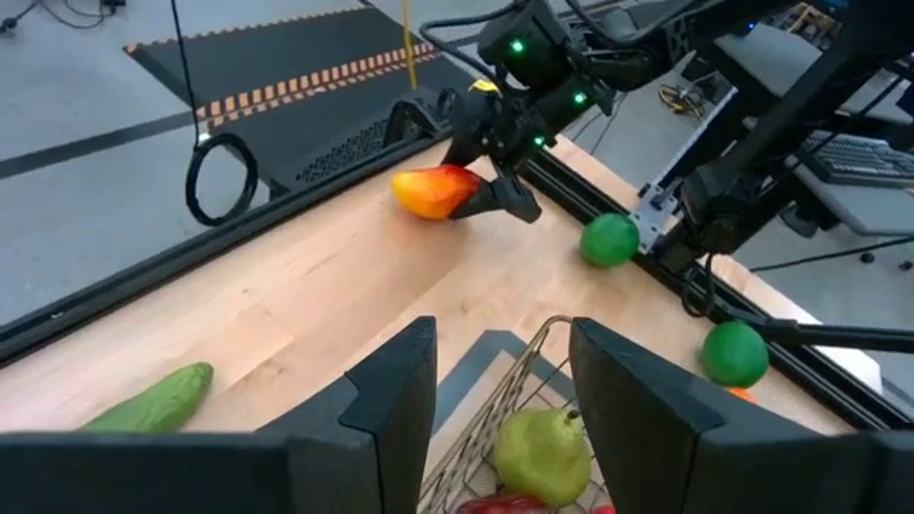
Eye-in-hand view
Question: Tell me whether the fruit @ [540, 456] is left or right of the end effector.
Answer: right

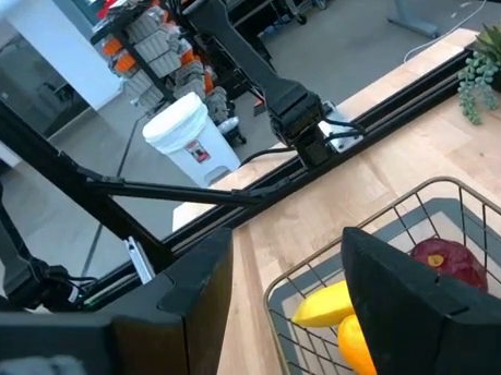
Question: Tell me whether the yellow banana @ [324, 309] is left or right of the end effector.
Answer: right

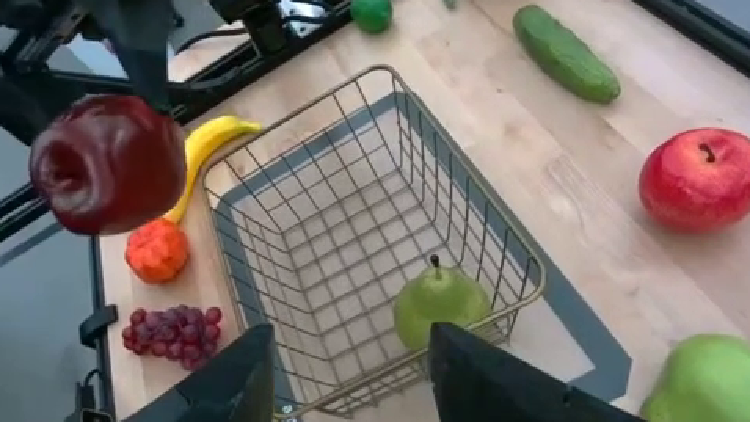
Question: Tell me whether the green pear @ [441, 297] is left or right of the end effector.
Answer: right

